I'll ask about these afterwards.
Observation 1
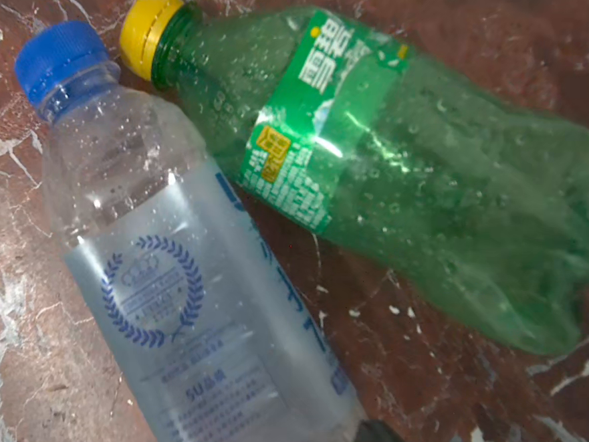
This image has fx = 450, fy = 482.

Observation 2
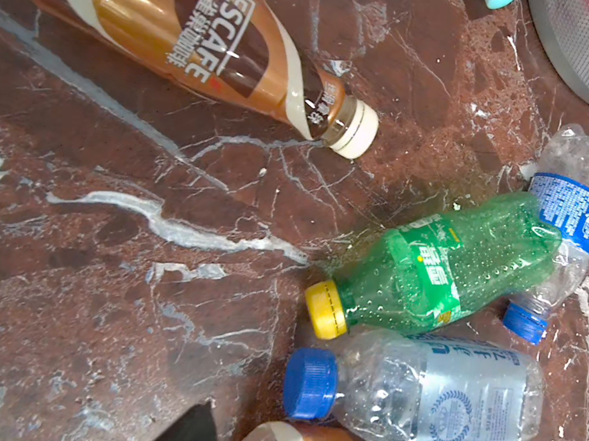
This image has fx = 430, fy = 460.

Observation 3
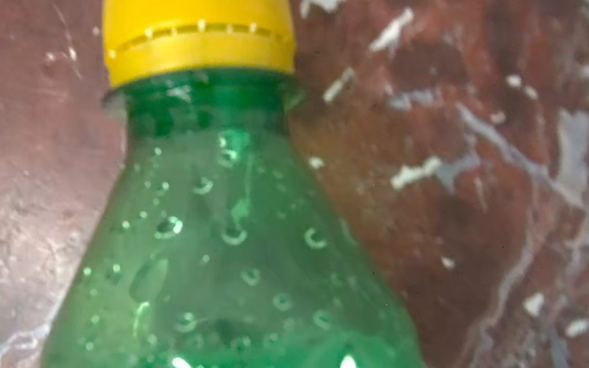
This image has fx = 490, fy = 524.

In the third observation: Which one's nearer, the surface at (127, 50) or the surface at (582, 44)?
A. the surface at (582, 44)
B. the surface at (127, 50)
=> B
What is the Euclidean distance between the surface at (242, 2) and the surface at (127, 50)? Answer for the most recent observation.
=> 1.8 cm.
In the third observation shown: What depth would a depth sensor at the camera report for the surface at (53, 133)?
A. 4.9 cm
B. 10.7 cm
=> B
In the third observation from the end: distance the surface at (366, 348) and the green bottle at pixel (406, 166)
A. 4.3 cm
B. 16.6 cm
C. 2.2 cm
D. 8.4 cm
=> D
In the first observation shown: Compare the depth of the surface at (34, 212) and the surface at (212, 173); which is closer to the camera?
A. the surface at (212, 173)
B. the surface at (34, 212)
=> A
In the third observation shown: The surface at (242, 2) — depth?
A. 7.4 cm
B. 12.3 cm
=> A
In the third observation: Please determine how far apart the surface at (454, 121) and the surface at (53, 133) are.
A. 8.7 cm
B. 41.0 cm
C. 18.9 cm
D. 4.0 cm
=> A
